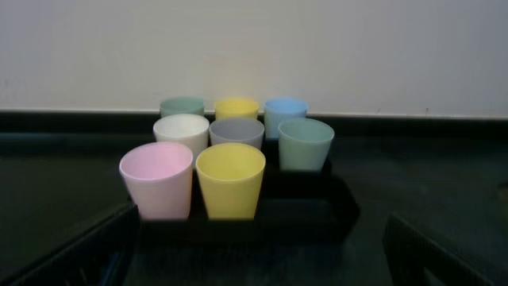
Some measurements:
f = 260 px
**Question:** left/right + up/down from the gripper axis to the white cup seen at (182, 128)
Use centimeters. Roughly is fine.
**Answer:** Left by 11 centimeters / down by 7 centimeters

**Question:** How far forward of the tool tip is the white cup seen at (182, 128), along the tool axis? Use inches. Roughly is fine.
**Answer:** 11 inches

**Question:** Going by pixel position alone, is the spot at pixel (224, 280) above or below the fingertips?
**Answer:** Below

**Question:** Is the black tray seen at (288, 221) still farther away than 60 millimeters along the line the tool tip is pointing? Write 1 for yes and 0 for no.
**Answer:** 1

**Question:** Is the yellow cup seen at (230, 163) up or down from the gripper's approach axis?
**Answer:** Down

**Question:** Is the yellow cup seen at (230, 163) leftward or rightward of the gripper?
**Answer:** Left

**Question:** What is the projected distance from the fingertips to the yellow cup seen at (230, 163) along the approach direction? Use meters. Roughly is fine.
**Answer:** 0.19 meters

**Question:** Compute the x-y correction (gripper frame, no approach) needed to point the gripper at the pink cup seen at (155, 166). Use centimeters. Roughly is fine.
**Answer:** Left by 12 centimeters / down by 8 centimeters

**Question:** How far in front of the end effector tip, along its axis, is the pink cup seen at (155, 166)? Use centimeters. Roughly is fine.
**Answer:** 17 centimeters

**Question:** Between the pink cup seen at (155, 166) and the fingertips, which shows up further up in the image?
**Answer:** The pink cup seen at (155, 166)

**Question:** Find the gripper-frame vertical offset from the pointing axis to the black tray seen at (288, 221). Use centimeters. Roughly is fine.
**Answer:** Down by 12 centimeters

